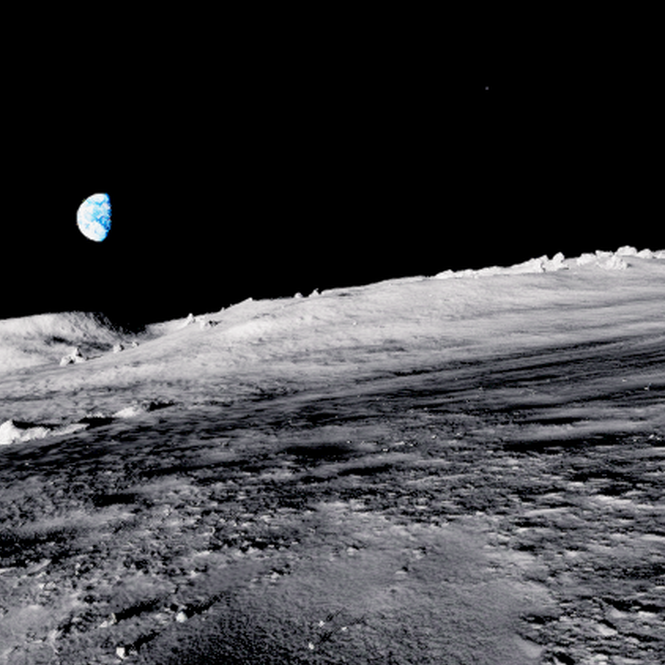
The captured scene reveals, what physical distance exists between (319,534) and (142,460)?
5084 millimetres

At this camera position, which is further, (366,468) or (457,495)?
(366,468)

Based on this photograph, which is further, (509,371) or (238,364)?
(238,364)

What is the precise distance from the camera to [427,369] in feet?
103

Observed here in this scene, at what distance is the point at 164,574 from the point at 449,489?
5.45 feet

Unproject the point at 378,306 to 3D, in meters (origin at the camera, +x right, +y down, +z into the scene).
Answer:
(7.38, -3.76, 77.92)

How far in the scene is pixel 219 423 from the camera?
41.2 feet

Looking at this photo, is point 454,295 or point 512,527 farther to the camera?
point 454,295

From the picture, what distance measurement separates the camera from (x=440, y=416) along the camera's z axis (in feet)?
20.7

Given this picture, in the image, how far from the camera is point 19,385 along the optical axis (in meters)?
76.6

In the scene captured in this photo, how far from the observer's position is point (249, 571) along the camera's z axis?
230 cm

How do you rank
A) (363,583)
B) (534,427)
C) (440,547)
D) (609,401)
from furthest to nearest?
(609,401), (534,427), (440,547), (363,583)

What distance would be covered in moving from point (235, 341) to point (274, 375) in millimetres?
32559

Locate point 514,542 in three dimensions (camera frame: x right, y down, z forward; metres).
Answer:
(0.78, 0.90, 2.08)

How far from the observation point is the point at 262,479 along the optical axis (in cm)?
431

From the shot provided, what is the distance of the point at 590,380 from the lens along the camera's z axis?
24.4 feet

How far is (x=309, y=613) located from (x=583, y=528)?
1.22 m

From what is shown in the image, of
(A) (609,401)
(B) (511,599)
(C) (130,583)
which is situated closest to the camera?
(B) (511,599)

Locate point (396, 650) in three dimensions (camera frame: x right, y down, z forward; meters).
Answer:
(0.19, 0.96, 1.47)

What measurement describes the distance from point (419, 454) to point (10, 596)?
290 cm

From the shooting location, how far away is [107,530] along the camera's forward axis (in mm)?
3512

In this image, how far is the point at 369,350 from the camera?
5168 centimetres

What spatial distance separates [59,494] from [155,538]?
2.93 meters
